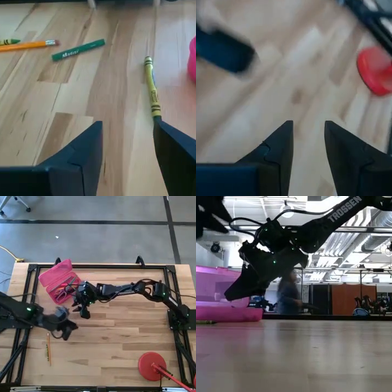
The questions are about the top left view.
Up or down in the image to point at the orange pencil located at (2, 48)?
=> Up.
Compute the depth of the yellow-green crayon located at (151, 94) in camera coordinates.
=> 19.1 cm.
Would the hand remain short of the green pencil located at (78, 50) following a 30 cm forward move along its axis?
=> No.
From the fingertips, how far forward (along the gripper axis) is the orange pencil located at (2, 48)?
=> 18.5 cm.
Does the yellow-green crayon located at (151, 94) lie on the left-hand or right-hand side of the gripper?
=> Right.
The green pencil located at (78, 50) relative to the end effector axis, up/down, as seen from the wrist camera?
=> Up 3.0 cm.
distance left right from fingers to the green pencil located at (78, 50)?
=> Left 5.3 cm.
